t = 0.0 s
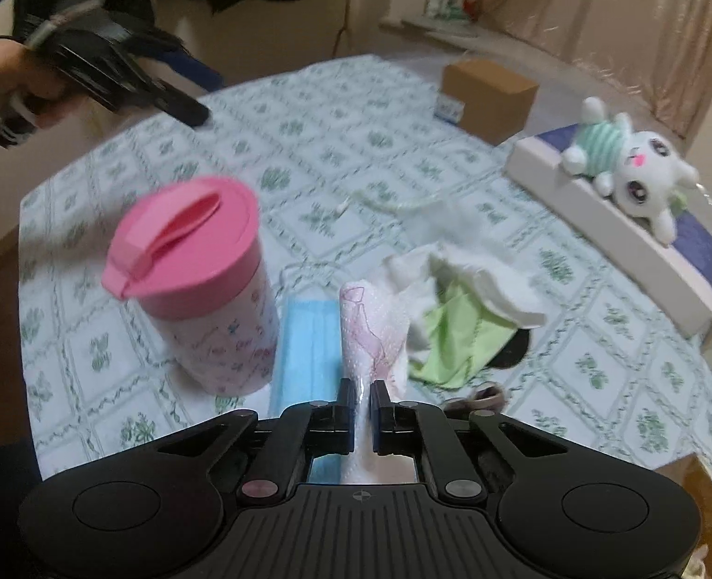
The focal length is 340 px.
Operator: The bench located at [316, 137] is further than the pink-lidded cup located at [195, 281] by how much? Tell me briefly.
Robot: Close to 32 centimetres.
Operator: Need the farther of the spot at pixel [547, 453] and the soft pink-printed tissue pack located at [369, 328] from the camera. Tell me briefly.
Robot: Probably the soft pink-printed tissue pack located at [369, 328].
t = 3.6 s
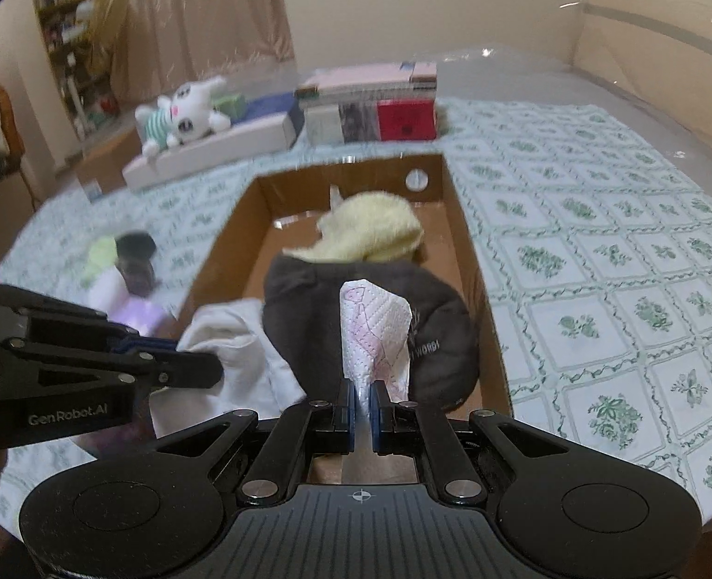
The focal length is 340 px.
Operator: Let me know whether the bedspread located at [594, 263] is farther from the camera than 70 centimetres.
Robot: No
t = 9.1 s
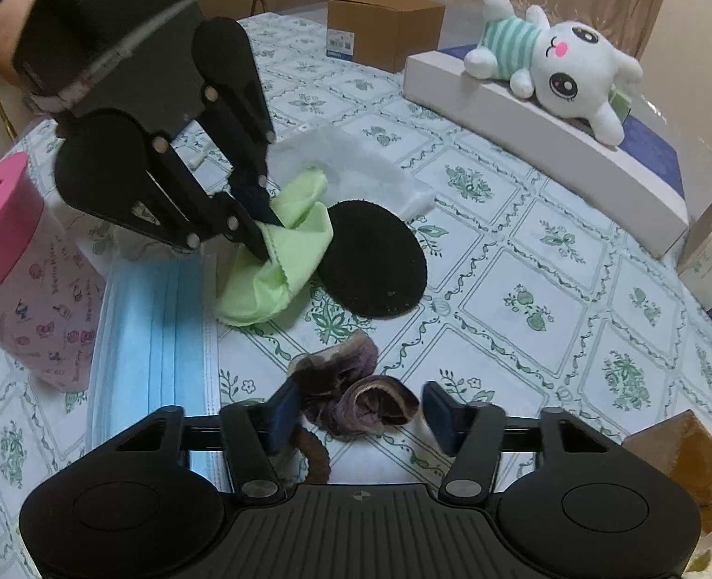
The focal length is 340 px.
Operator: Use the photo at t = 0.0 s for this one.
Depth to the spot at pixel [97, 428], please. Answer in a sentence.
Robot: It's 21 centimetres away.
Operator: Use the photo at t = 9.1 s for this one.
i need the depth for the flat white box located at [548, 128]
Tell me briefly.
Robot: Looks like 28 centimetres.
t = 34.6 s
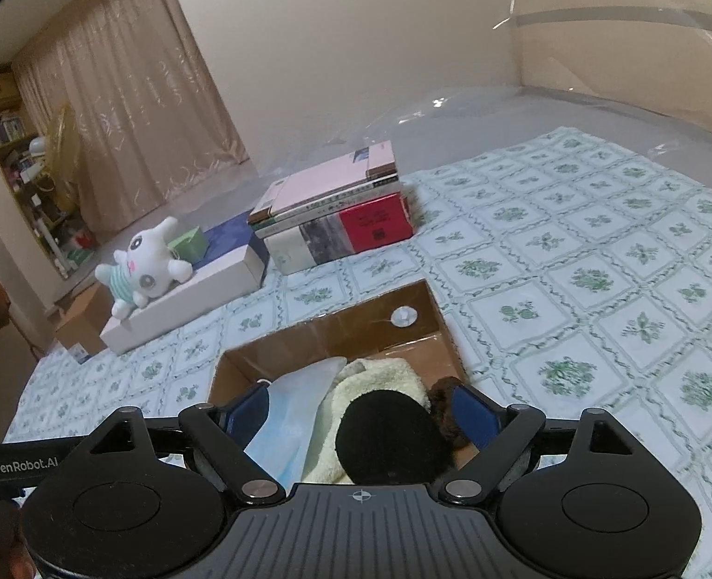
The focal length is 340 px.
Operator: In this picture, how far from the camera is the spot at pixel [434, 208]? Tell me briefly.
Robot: Roughly 54 centimetres from the viewpoint.
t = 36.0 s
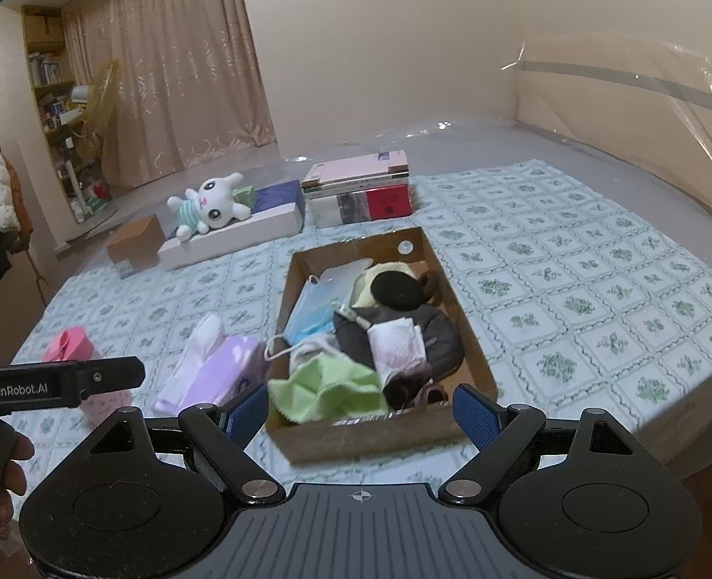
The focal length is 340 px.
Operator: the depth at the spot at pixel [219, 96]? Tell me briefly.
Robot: Close to 191 centimetres.
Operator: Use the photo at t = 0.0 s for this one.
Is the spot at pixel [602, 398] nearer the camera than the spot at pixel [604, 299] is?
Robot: Yes
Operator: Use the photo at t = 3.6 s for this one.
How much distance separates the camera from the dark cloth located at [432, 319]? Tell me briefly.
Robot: 24 centimetres from the camera.
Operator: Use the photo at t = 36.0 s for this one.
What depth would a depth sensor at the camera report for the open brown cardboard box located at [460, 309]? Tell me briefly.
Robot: Estimated at 38 centimetres.
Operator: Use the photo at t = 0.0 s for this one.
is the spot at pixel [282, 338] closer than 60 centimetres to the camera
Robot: Yes
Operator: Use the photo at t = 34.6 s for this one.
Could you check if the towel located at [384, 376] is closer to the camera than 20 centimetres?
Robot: No
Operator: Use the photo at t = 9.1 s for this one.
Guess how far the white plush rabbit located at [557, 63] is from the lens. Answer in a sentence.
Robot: I'd estimate 24 centimetres.
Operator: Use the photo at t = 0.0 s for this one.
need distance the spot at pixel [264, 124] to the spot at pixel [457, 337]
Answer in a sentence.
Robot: I get 43 centimetres.
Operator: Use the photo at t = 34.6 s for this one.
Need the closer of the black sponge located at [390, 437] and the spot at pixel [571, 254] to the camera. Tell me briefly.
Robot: The black sponge located at [390, 437], I think.
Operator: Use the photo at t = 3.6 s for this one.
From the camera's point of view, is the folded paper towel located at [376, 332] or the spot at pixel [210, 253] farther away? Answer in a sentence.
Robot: The spot at pixel [210, 253] is more distant.
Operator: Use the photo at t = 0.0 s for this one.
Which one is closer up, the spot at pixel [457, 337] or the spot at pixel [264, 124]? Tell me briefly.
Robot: Looks like the spot at pixel [457, 337].
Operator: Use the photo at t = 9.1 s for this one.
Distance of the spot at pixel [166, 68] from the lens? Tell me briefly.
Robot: About 12 centimetres from the camera.
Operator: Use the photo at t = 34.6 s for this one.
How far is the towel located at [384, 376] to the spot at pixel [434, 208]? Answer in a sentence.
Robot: I'd say 36 centimetres.
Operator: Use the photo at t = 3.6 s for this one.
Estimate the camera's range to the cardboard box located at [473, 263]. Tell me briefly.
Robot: 24 centimetres from the camera.
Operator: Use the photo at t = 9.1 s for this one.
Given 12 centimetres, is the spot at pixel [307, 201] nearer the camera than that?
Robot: No
